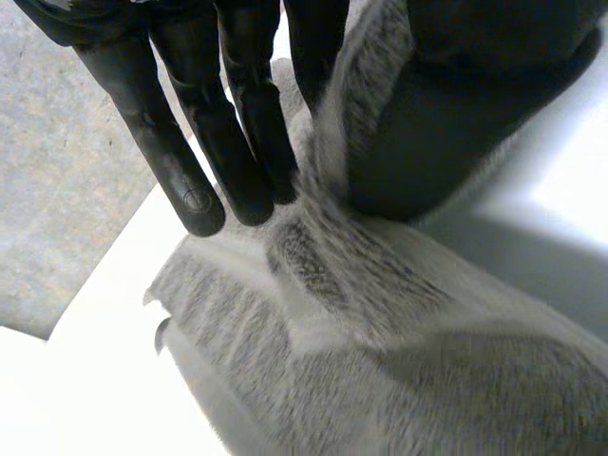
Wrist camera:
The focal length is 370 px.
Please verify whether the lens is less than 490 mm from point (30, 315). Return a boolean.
False
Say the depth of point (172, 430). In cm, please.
37.0 cm.
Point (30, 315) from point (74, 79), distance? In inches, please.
16.2 in.
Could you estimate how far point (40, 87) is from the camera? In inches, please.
22.3 in.
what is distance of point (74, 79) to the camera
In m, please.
0.583 m.
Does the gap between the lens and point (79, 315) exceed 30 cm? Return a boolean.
True
